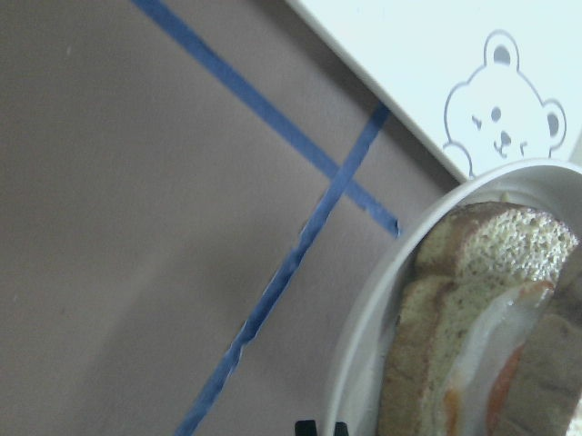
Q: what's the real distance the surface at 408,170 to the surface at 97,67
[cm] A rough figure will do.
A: Roughly 18 cm
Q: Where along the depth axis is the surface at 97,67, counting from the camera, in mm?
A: Roughly 187 mm
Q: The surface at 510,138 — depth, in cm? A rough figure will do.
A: Roughly 29 cm
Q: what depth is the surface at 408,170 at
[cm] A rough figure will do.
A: Roughly 26 cm
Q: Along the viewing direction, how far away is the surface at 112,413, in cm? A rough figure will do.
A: Roughly 20 cm
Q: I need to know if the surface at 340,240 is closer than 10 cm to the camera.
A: No
